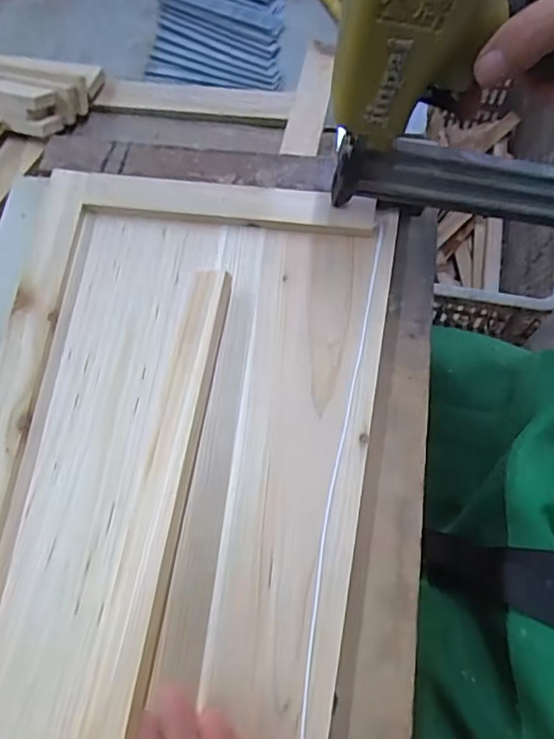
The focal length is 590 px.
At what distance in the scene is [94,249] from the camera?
15.86 inches

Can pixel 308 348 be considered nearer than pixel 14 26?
Yes

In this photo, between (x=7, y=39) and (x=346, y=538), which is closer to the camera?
(x=346, y=538)

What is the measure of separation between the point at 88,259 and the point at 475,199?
0.26 m

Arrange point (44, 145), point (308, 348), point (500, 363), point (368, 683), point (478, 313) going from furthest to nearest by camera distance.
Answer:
point (478, 313)
point (500, 363)
point (44, 145)
point (308, 348)
point (368, 683)

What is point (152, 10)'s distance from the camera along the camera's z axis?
0.51m

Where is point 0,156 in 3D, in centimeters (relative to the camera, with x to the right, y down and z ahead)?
(-20.7, -15.9, 43.7)

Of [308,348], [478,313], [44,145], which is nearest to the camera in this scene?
[308,348]

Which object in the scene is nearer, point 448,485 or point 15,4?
point 448,485

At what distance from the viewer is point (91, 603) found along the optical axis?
0.31 meters

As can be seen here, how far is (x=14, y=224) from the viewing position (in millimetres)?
409

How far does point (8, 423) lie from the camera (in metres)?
0.35

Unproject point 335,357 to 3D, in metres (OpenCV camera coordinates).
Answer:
(0.037, -0.007, 0.370)

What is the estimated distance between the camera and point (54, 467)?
0.34m

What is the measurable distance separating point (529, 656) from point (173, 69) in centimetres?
49.6

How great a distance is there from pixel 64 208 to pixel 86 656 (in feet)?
0.94

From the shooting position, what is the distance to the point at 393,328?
383 mm

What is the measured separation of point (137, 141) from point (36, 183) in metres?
0.08

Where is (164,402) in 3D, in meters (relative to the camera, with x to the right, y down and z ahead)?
(-0.068, 0.020, 0.353)

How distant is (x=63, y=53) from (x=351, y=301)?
1.152 feet

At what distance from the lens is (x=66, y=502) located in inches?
13.11

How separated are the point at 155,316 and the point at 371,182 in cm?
16.3

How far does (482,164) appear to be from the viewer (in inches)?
14.29
